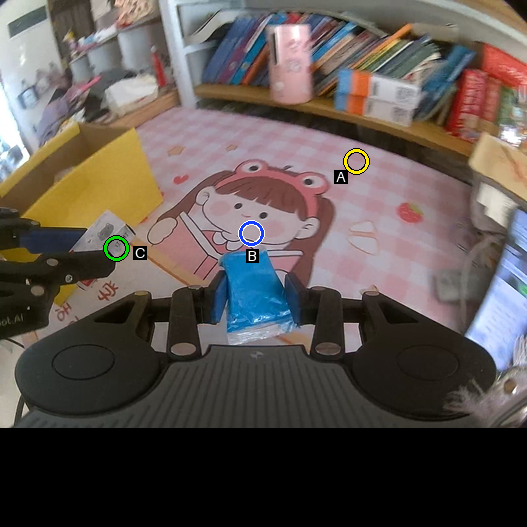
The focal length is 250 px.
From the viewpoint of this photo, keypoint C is 14.4 centimetres away.
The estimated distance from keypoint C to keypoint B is 16.0 centimetres.
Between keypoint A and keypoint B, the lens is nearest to keypoint B.
